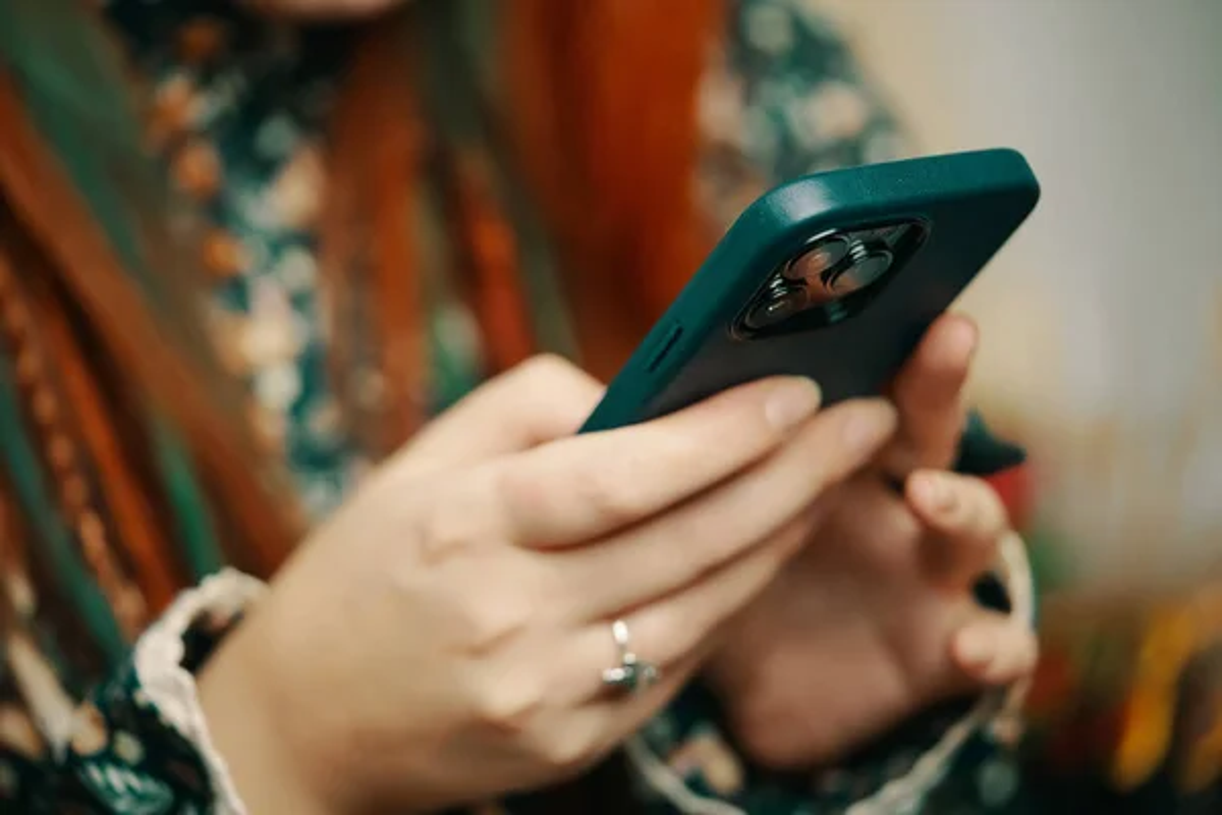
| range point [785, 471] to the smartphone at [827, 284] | 6.3 centimetres. |
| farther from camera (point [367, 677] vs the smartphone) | Point [367, 677]. |
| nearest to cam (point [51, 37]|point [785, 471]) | Point [785, 471]. |
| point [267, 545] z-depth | 48.1 centimetres. |
